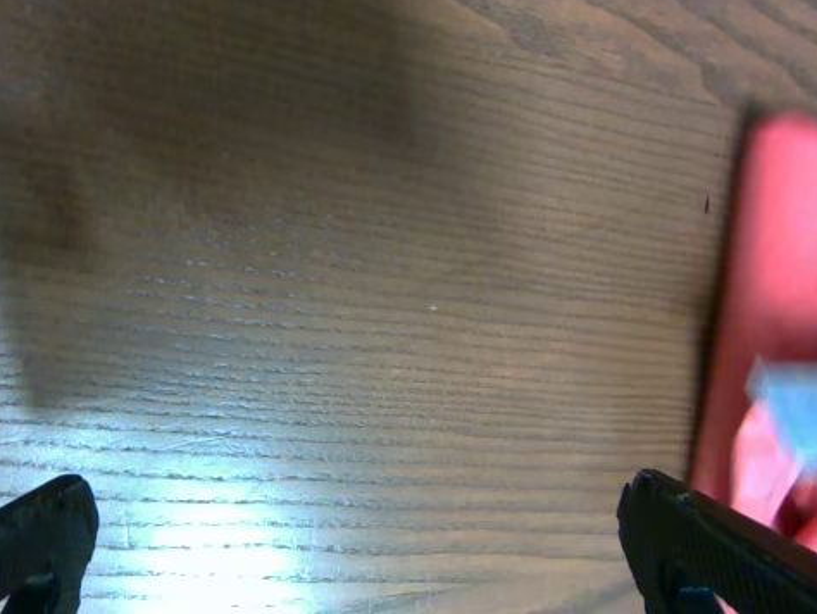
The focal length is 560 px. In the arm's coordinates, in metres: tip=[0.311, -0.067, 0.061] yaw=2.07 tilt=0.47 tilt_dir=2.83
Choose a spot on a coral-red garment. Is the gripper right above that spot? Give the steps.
Coral-red garment: pixel (816, 276)
Where the gripper would land: (269, 387)
Gap right in the picture ~ 0.221 m
Gap up in the picture ~ 0.029 m
Picture right, in the arm's axes = (cos(yaw), sin(yaw)) = (cos(2.07), sin(2.07)) = (-0.479, 0.878)
Picture up, in the arm's axes = (-sin(yaw), cos(yaw)) = (-0.878, -0.479)
Move = gap right * picture right + gap up * picture up = 0.221 * (-0.479, 0.878) + 0.029 * (-0.878, -0.479) = (-0.131, 0.180) m
Goal = tip + move = (0.311, -0.067) + (-0.131, 0.180) = (0.180, 0.113) m
Distance to move = sqrt((-0.131)**2 + 0.180**2) = 0.223 m
Lined up (within 0.02 m)? 0.223 >= 0.02, so no
